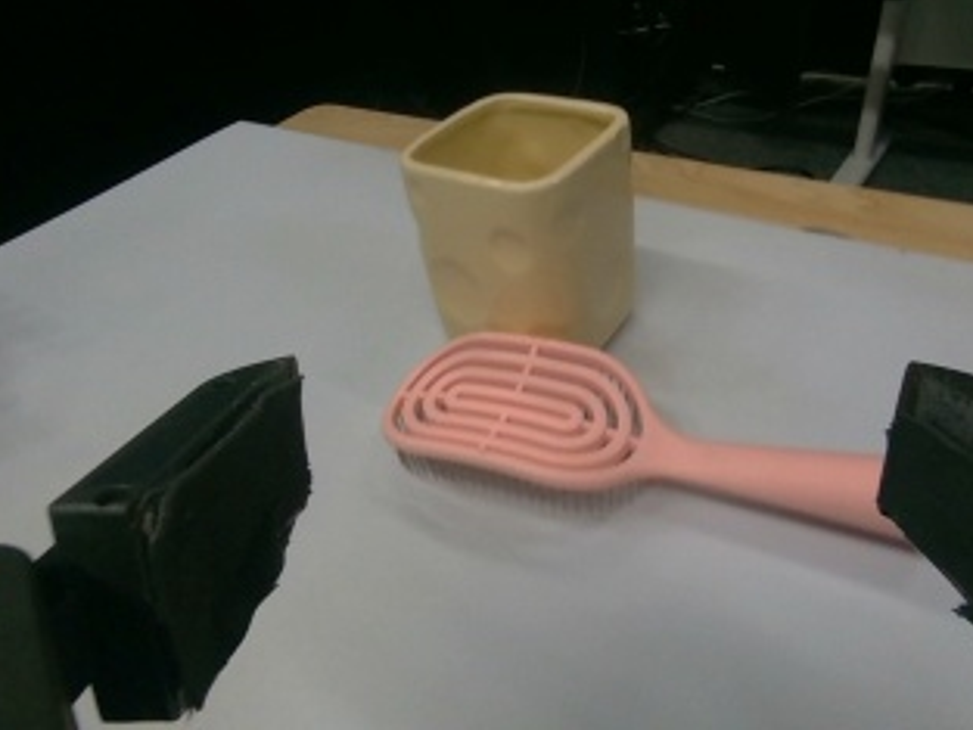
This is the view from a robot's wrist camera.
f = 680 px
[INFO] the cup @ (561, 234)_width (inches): 4
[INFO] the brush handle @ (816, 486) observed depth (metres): 0.24
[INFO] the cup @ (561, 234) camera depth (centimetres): 27
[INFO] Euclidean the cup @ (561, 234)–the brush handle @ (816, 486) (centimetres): 13
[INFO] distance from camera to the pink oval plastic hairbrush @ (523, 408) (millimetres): 280
